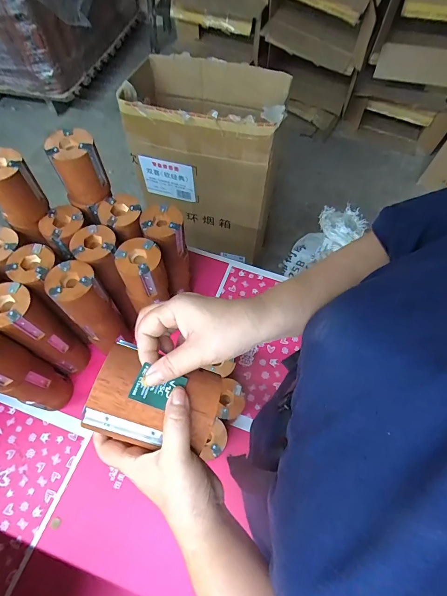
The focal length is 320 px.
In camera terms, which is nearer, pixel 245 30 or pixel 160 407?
pixel 160 407

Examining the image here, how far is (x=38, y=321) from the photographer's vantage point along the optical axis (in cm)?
56.1

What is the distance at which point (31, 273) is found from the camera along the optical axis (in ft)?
1.775

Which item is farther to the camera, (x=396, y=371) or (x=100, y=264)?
(x=100, y=264)

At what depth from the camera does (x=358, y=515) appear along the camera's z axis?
15.1cm

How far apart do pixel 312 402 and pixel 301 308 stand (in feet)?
0.253

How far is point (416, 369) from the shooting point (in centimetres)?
16.3

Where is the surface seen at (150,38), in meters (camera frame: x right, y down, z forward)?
(-0.477, -1.687, 2.098)

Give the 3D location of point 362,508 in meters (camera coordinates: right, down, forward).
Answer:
(0.065, 0.098, 0.150)

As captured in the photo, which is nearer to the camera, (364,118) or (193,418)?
(193,418)

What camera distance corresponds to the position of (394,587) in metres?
0.130

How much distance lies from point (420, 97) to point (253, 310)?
6.433ft

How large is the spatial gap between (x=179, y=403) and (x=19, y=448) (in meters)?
0.642

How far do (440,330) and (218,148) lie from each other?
2.848ft

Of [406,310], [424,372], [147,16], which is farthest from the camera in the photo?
[147,16]

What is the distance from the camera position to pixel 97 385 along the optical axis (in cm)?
25.1

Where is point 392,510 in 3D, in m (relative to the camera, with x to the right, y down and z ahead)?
(0.073, 0.092, 0.140)

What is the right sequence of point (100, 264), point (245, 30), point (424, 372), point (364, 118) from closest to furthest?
1. point (424, 372)
2. point (100, 264)
3. point (245, 30)
4. point (364, 118)

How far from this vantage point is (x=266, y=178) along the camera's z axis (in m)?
0.971

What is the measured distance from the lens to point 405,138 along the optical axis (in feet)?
5.966

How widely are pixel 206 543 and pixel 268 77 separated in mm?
1074

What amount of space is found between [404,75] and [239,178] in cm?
119.3

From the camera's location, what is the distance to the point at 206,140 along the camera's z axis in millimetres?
890
